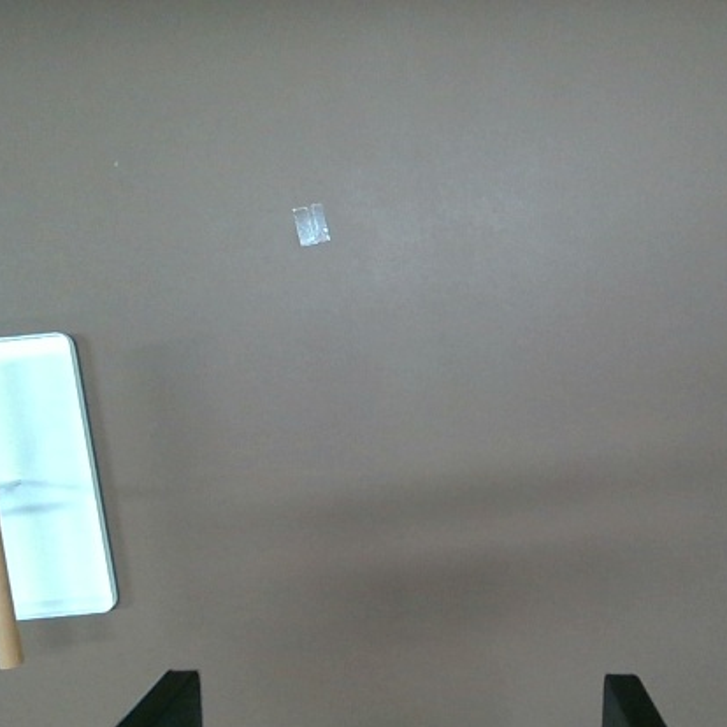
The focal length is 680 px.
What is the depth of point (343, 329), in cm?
55.9
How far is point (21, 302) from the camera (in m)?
0.556
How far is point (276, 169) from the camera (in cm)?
54.1
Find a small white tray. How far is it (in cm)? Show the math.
Position in the image: (27, 376)
Edge pixels: (18, 337), (70, 615)
Size in pixels = sqrt((70 - 18)^2 + (615 - 337)^2) = 283 px
True size ≈ 24.1 cm
Distance from the camera = focal length * true size / size in pixels = 680 * 24.1 / 283 = 57.9 cm
